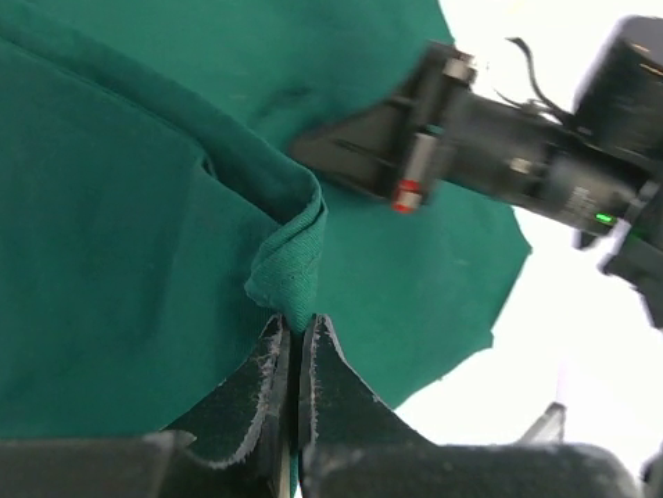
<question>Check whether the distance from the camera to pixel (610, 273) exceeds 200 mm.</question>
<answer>Yes</answer>
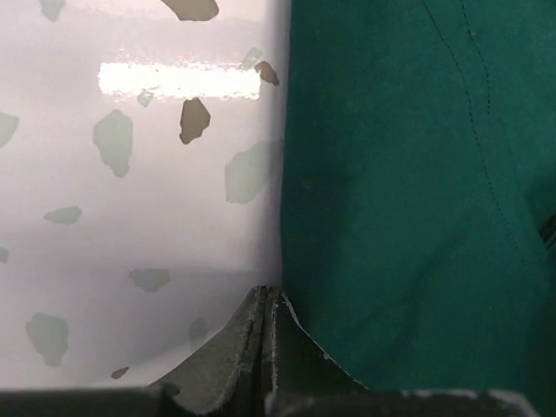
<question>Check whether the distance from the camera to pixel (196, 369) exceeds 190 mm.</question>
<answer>No</answer>
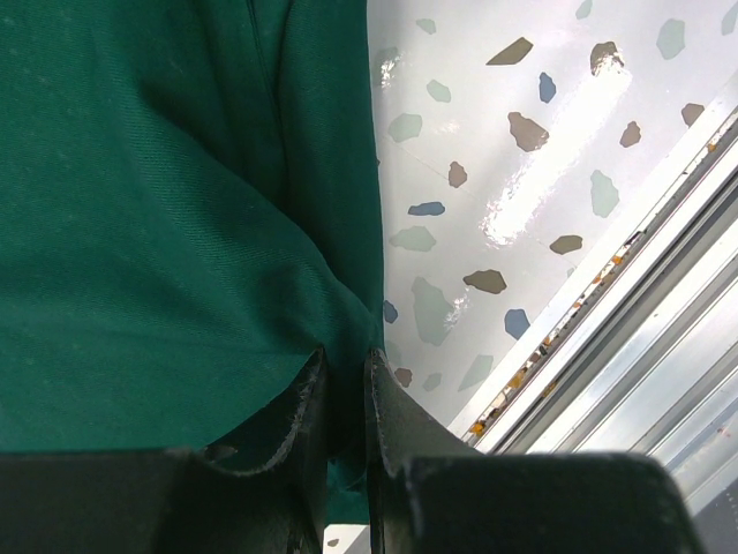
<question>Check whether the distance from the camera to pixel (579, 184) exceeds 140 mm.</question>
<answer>Yes</answer>
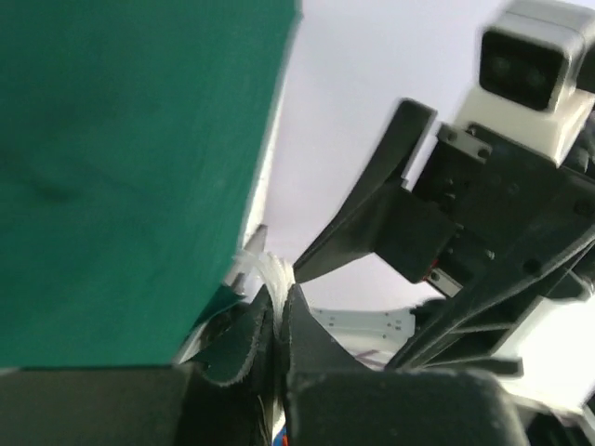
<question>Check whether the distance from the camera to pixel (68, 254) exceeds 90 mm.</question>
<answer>Yes</answer>
